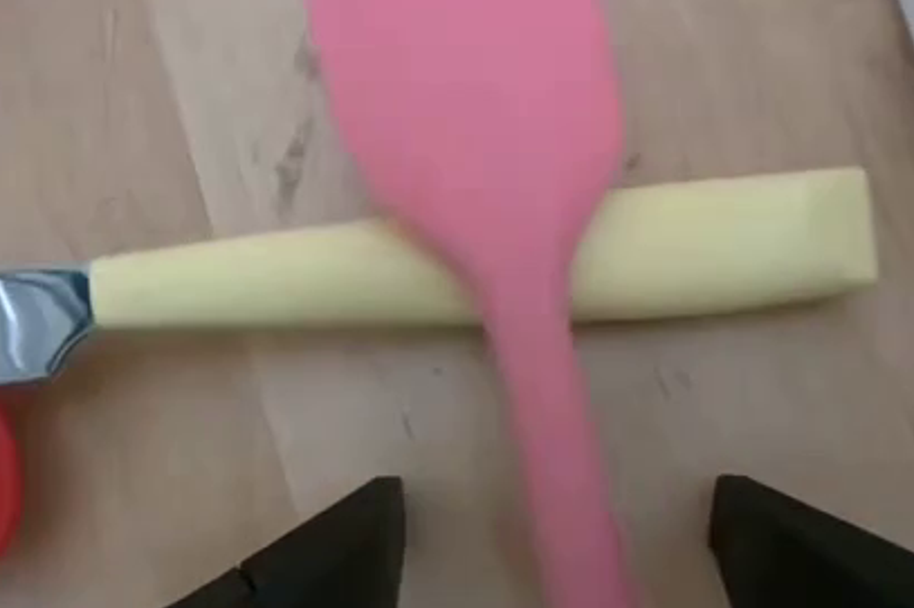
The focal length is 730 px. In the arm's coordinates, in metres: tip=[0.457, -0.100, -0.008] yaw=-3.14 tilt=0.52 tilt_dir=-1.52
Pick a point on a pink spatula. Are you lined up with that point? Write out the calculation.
Pink spatula: at (465, 54)
Going straight down, the gripper lands at: (555, 503)
Gap right in the picture ≈ -0.012 m
Gap up in the picture ≈ 0.056 m
Picture right, in the arm's axes = (cos(yaw), sin(yaw)) = (cos(-3.14), sin(-3.14)) = (-1.000, -0.002)
Picture up, in the arm's axes = (-sin(yaw), cos(yaw)) = (0.002, -1.000)
Move = gap right × picture right + gap up × picture up = -0.012 × (-1.000, -0.002) + 0.056 × (0.002, -1.000) = (0.012, -0.056) m
Target = tip + move = (0.457, -0.100) + (0.012, -0.056) = (0.469, -0.156) m
Length of the move = √(0.012² + (-0.056)²) = 0.057 m
Lined up (within 0.02 m)? 0.057 ≥ 0.02, so no
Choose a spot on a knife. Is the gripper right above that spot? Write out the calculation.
Knife: at (704, 245)
Going straight down, the gripper lands at: (555, 503)
Gap right in the picture ≈ 0.019 m
Gap up in the picture ≈ 0.034 m
Picture right, in the arm's axes = (cos(yaw), sin(yaw)) = (cos(-3.14), sin(-3.14)) = (-1.000, -0.002)
Picture up, in the arm's axes = (-sin(yaw), cos(yaw)) = (0.002, -1.000)
Move = gap right × picture right + gap up × picture up = 0.019 × (-1.000, -0.002) + 0.034 × (0.002, -1.000) = (-0.019, -0.034) m
Target = tip + move = (0.457, -0.100) + (-0.019, -0.034) = (0.438, -0.134) m
Length of the move = √((-0.019)² + (-0.034)²) = 0.039 m
Lined up (within 0.02 m)? 0.039 ≥ 0.02, so no
